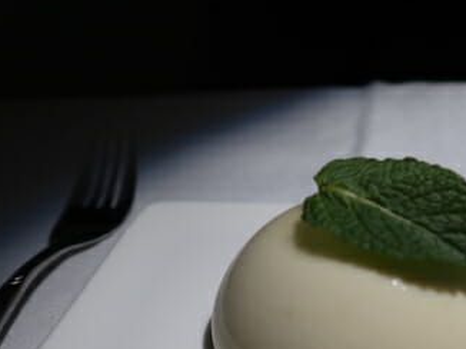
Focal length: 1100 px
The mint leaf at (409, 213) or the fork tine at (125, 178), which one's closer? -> the mint leaf
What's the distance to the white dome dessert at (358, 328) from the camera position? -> about 23.7 cm
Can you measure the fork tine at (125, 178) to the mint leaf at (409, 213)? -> about 14.8 cm
